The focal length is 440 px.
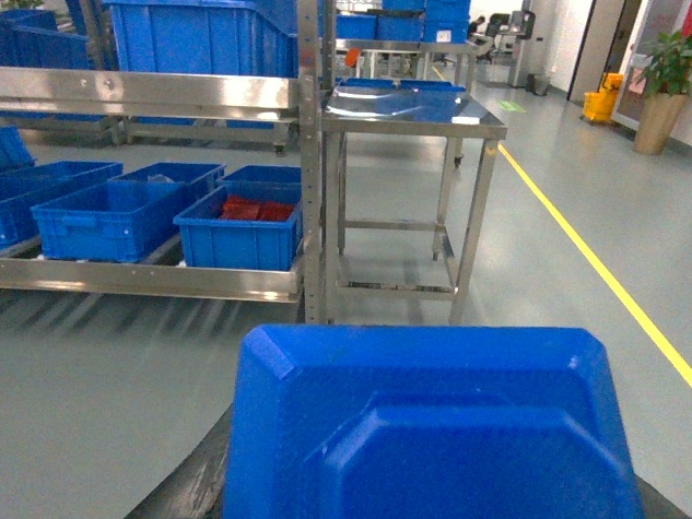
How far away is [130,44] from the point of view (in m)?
1.058

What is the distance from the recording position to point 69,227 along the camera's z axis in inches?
54.20

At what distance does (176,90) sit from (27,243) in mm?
844

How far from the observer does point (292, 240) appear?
1373 millimetres

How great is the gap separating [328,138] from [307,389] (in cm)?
131.6

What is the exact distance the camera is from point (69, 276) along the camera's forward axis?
139.0cm

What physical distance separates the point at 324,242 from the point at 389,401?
1471 mm

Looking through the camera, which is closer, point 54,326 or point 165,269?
point 165,269

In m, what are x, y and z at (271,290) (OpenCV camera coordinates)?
(-0.229, 0.095, 1.373)

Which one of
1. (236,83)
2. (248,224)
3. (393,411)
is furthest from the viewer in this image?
(248,224)

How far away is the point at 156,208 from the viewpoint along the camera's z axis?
150.6 centimetres

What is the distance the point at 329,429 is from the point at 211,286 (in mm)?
1376

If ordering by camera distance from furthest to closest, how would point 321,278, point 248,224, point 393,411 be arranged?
point 321,278 → point 248,224 → point 393,411

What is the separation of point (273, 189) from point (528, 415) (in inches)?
67.73

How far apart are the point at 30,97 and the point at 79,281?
1.810 ft

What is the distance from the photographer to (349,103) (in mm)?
1524

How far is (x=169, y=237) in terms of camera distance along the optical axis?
1.617 metres

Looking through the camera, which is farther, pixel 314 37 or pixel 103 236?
pixel 103 236

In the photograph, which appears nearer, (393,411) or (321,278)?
(393,411)

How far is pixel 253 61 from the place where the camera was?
3.526 ft

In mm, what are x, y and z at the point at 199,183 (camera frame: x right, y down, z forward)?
(-606, -317, 1854)

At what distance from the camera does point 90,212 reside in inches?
53.33

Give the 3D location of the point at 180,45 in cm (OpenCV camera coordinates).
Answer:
(-38.6, -50.3, 105.2)
